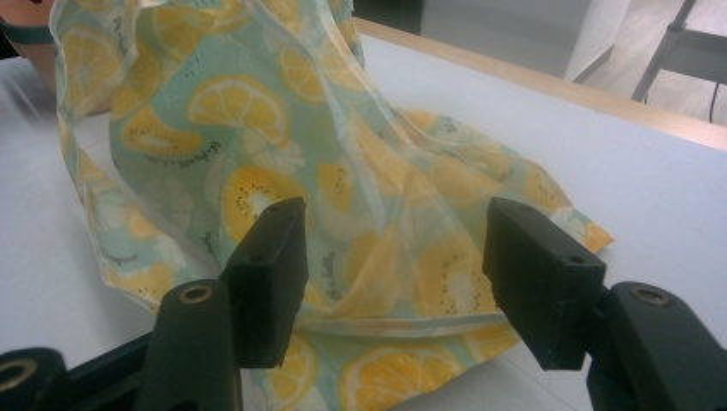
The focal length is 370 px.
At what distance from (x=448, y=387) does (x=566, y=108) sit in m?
0.324

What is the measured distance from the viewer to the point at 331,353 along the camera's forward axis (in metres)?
0.191

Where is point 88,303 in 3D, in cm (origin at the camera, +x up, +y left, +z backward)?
(-5.9, 16.2, -21.8)

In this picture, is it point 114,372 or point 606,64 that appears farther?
point 606,64

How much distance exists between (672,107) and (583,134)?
1.740 m

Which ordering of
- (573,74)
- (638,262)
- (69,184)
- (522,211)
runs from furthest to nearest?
(573,74) → (69,184) → (638,262) → (522,211)

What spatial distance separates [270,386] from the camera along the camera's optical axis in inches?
6.91

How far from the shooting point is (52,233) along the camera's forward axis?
260 mm

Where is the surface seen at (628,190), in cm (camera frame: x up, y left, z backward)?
(1.1, -21.0, -29.3)

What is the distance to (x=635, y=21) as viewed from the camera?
8.002 ft

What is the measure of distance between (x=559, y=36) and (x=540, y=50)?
8.7 cm

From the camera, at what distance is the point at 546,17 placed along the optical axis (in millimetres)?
1480

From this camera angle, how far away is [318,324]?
0.195 meters

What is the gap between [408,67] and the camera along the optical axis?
46.0 cm

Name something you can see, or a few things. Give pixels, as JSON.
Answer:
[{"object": "printed fabric", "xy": [343, 170]}]

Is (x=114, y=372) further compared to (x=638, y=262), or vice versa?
(x=638, y=262)

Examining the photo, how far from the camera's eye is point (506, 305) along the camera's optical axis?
3.54 inches

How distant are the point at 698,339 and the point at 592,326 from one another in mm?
16
